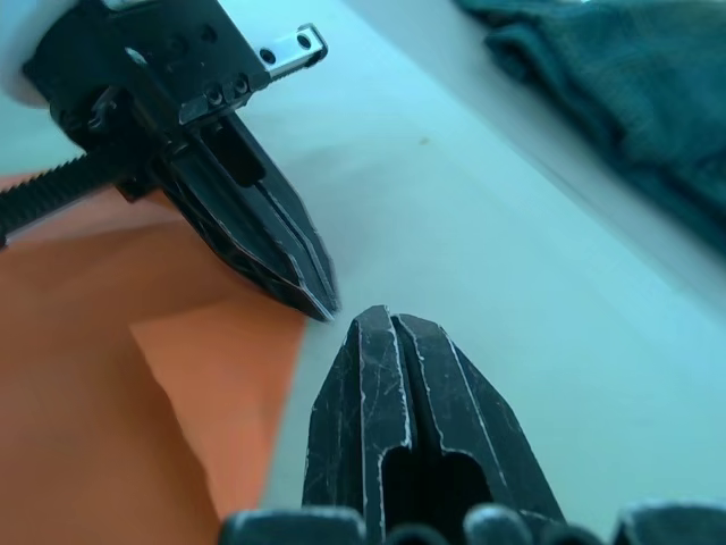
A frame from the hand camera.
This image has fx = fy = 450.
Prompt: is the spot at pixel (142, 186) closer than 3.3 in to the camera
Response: no

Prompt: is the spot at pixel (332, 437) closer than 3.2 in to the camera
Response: yes

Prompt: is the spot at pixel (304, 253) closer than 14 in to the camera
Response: yes

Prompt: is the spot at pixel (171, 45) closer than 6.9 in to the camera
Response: yes

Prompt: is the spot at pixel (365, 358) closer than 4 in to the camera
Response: yes

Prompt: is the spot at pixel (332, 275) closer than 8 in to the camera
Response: yes

